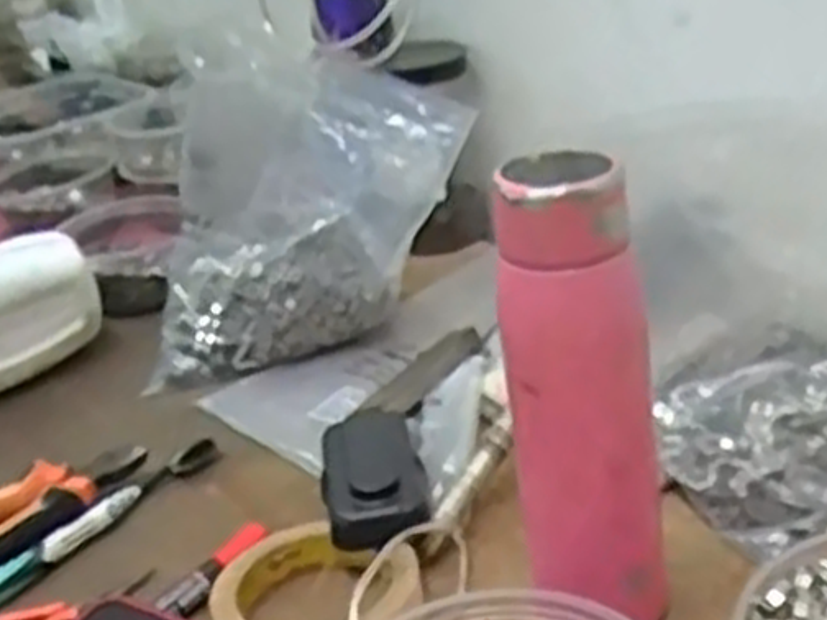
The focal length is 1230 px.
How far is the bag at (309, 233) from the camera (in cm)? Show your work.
Edges: (230, 22), (230, 380)
True size: about 24.8 cm
Size in the image = 380 - 22 = 358 px
Distance from the camera = focal length * true size / size in the image = 1230 * 24.8 / 358 = 85.2 cm
